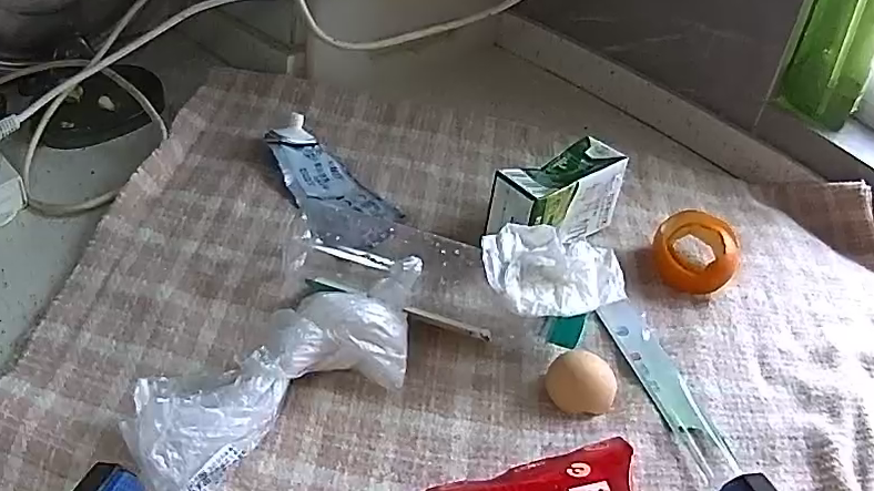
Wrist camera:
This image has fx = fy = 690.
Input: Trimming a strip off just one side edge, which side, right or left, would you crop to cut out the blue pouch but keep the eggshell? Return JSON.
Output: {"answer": "left"}
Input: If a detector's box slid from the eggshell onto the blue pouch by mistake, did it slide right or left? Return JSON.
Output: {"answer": "left"}
